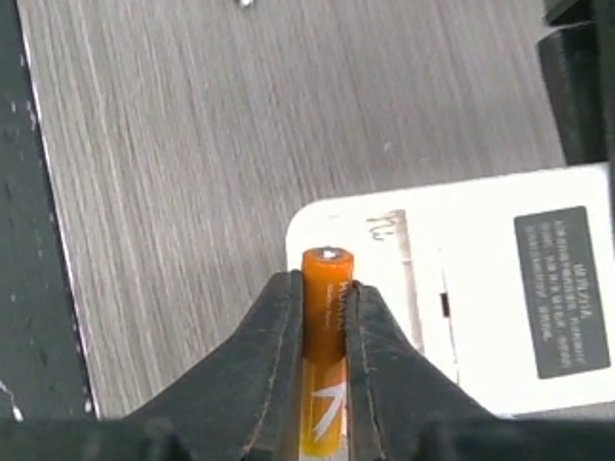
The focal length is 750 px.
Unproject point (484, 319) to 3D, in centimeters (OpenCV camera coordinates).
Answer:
(3.9, 1.9, 16.4)

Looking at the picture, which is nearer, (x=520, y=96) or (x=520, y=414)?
(x=520, y=414)

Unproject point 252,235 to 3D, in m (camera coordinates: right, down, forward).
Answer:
(-0.028, 0.002, 0.380)

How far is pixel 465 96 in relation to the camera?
16.71 inches

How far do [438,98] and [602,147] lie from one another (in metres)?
0.24

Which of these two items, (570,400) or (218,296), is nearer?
(570,400)

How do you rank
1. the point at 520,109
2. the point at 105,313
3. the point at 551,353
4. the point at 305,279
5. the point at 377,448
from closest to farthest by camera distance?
the point at 377,448 < the point at 305,279 < the point at 551,353 < the point at 105,313 < the point at 520,109

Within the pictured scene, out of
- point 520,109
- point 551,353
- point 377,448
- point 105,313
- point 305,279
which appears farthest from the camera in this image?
point 520,109

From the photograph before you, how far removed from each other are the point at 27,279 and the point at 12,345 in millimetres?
30

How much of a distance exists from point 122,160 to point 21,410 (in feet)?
0.41

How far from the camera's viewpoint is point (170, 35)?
382 millimetres

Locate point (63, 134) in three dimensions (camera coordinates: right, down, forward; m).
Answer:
(-0.117, -0.046, 0.361)

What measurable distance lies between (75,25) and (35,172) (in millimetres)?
76

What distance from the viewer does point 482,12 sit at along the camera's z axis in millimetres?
435

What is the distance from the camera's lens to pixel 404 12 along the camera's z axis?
421mm

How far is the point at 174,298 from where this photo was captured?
36.5 centimetres

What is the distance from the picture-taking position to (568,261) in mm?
162

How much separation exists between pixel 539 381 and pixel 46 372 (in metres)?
0.25

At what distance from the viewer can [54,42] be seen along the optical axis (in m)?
0.36

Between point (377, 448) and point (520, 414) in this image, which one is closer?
point (377, 448)

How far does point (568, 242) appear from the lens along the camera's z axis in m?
0.16

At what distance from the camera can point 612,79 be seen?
0.15 m

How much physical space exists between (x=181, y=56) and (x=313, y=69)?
0.230 feet
